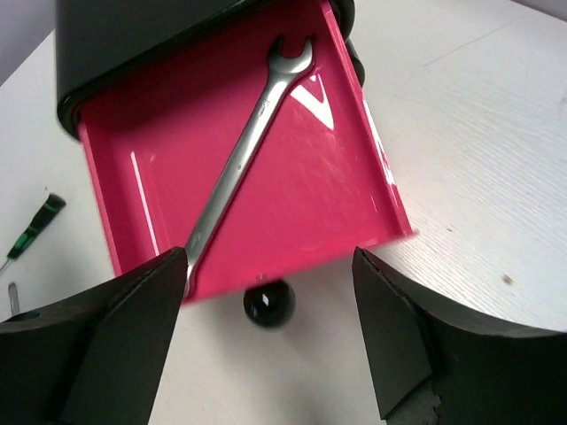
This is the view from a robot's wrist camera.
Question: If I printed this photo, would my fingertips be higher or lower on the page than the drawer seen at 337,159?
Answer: lower

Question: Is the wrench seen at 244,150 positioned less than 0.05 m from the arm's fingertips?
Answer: no

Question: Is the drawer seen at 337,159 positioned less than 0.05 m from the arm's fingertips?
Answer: no

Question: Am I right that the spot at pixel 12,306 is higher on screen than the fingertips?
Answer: no

